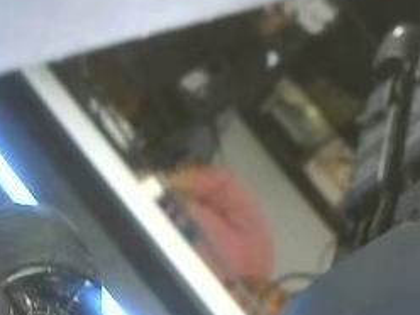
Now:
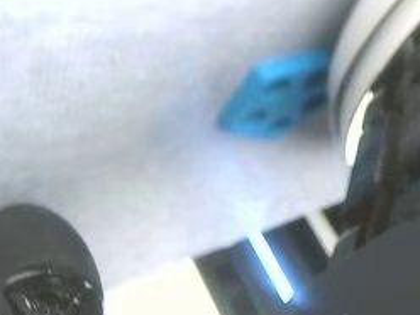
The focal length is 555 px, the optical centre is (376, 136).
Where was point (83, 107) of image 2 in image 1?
out of view
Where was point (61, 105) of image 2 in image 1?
out of view
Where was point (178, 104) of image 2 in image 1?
out of view
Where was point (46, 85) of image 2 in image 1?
out of view
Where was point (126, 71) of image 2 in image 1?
out of view
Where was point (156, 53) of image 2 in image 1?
out of view
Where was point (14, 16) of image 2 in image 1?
out of view
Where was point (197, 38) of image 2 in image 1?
out of view
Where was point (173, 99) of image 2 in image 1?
out of view
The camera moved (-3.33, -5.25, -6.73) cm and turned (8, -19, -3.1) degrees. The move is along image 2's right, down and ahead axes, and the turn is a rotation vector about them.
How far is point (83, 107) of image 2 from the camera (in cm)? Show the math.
Match in image 1: out of view, so can't triangulate
Depth by eye: about 16.8 cm
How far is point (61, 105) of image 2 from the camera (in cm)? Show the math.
Match in image 1: out of view, so can't triangulate
Depth by eye: about 16.2 cm
